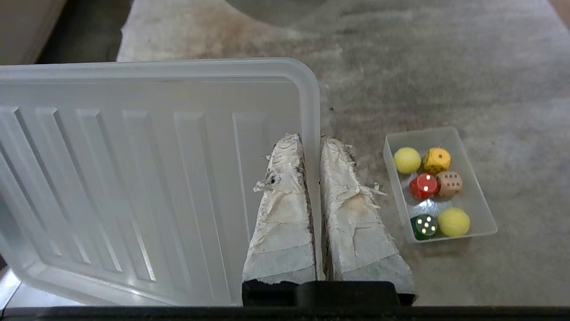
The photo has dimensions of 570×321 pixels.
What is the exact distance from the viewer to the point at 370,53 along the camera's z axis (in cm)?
94.9

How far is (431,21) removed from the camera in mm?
997

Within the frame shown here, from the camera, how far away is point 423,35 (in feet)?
3.181

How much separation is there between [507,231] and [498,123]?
12.16 inches

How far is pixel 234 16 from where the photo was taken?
1074mm

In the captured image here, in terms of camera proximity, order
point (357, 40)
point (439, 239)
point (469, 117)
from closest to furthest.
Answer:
point (439, 239)
point (469, 117)
point (357, 40)

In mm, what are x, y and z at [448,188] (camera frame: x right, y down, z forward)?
(384, 61, 679)

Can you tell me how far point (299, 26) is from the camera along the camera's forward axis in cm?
102.7

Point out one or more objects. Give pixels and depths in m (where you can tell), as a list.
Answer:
- tan die (449, 184): 0.680 m
- red die (423, 186): 0.681 m
- flat ribbed lid (133, 179)
- dark green die (424, 226): 0.642 m
- yellow die (436, 160): 0.705 m

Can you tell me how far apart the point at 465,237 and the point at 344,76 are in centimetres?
56.2

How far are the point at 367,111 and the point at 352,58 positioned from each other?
0.213 metres

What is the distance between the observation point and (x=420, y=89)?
2.860 feet

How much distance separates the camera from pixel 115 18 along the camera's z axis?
3.655ft

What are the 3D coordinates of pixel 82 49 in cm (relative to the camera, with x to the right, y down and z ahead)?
(-74.8, -41.5, 104.8)

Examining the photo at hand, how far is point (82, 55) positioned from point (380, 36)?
3.487 feet

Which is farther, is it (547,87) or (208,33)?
(208,33)

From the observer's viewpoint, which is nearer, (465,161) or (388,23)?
(465,161)

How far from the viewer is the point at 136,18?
43.56 inches
